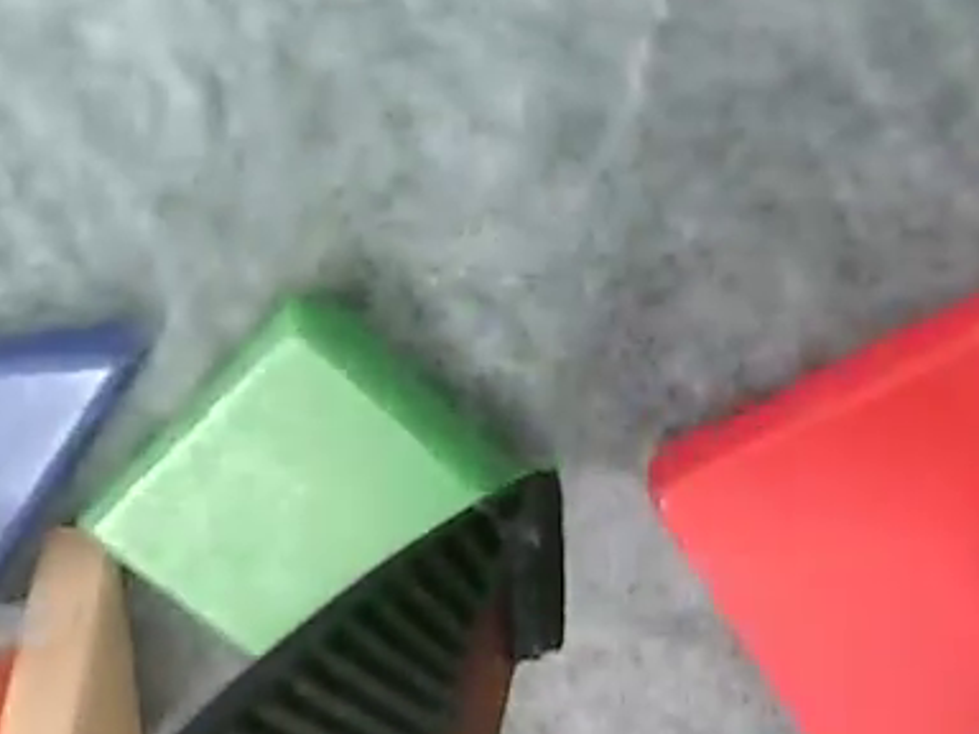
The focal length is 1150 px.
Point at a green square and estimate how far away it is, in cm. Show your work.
Position in the image: (317, 454)
Endpoints: (192, 611), (416, 373)
Apparent size = sqrt((416 - 192)^2 + (611 - 373)^2) = 327 px
True size: about 3.6 cm
Distance = focal length * true size / apparent size = 1150 * 3.6 / 327 = 12.7 cm
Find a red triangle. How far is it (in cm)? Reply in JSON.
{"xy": [868, 521], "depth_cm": 11.5}
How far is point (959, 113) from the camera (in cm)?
11.2
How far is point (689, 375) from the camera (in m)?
0.124
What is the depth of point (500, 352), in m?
0.123
